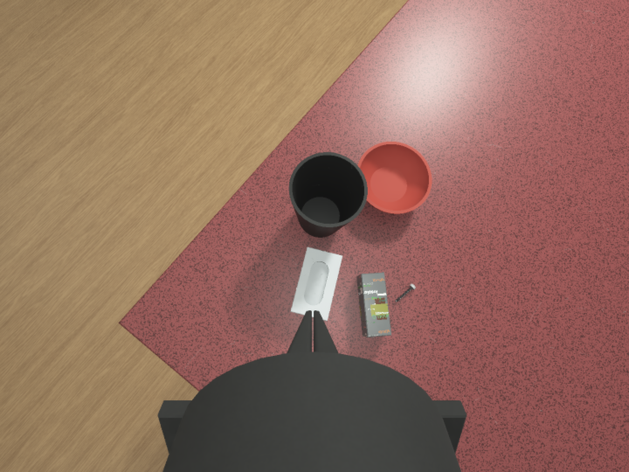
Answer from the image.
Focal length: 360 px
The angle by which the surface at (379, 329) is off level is 0°.
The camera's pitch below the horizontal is 77°.
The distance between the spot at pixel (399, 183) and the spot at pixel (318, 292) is 16.2 cm.
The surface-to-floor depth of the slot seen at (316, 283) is 0.5 cm.
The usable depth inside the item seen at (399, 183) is 2.3 cm.
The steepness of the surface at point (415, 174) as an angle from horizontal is 46°.
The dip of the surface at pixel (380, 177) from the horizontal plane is 0°.
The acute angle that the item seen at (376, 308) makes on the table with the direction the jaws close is 86°.
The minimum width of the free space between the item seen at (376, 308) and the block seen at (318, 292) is 2.3 cm.
